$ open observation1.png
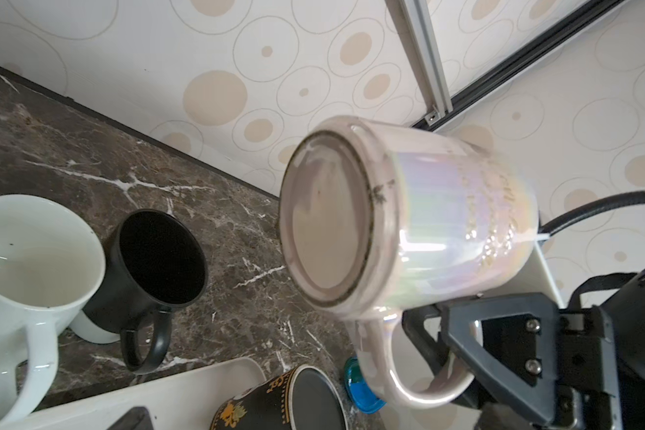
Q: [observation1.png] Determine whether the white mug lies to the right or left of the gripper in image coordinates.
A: Left
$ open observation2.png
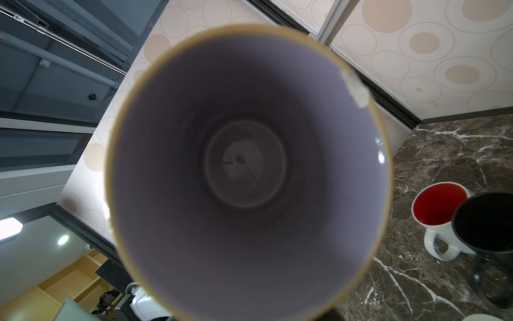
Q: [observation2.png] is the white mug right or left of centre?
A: Right
